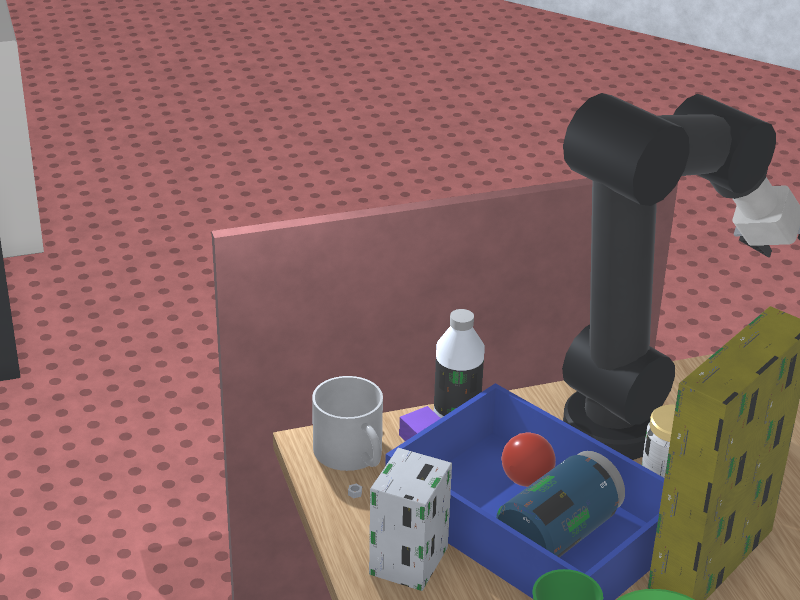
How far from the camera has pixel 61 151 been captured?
4149 millimetres

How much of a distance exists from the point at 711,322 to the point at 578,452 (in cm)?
175.3

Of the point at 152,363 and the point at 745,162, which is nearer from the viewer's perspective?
the point at 745,162

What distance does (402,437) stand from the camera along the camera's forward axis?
1934mm

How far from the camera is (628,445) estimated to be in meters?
1.887

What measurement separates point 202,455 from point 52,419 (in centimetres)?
34.5

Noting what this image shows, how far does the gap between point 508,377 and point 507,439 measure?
1.582 ft

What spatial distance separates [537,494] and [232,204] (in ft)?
7.666

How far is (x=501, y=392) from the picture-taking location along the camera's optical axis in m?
1.901

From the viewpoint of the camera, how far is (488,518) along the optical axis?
5.577 feet

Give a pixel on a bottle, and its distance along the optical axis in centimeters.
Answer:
(458, 364), 189.9 centimeters

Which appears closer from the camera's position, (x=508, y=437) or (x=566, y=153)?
(x=566, y=153)

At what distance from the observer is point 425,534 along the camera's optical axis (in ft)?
5.450

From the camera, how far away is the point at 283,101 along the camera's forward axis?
4.436 meters

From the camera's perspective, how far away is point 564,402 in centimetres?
200.6

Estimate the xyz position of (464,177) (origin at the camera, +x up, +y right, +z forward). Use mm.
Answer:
(331, 175, 4074)

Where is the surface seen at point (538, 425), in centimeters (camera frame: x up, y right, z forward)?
(-15.6, 17.3, 187.6)

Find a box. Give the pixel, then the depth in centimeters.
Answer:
[727,456], 157.6 centimeters
